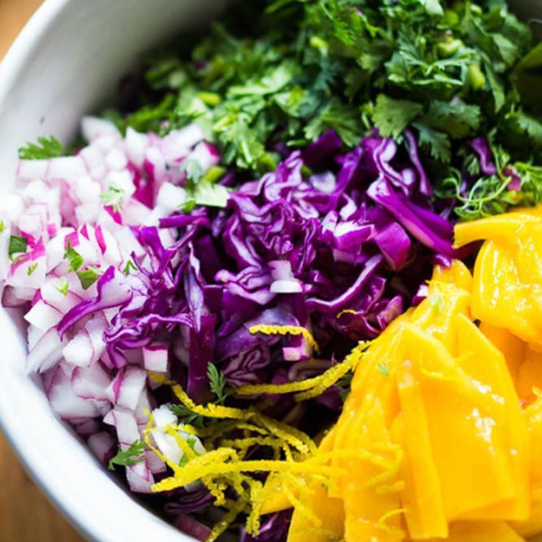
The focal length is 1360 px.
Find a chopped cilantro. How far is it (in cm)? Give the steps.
Position in the image: (394, 114)
Edges: (372, 120), (424, 107)
Apparent size = √((424 - 372)² + (120 - 107)²) = 54 px
Real size ≈ 1.7 cm
Depth = focal length × real size / apparent size = 1360 × 1.7 / 54 = 42.8 cm
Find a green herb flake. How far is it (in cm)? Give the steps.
Position in the image: (42, 148)
Edges: (19, 153), (63, 146)
Apparent size = √((63 - 19)² + (153 - 146)²) = 45 px
Real size ≈ 1.5 cm
Depth = focal length × real size / apparent size = 1360 × 1.5 / 45 = 45.3 cm
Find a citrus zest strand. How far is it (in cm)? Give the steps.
Position in the image: (310, 383)
Edges: (234, 393), (368, 345)
Apparent size = √((368 - 234)² + (393 - 345)²) = 142 px
Real size ≈ 4.3 cm
Depth = focal length × real size / apparent size = 1360 × 4.3 / 142 = 41.2 cm
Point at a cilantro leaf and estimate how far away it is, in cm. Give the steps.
Position in the image: (453, 117)
Edges: (425, 114), (479, 120)
Apparent size = √((479 - 425)² + (120 - 114)²) = 54 px
Real size ≈ 1.8 cm
Depth = focal length × real size / apparent size = 1360 × 1.8 / 54 = 45.3 cm
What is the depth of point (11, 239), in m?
0.43
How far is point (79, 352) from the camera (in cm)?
41.3
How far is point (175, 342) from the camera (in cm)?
42.4
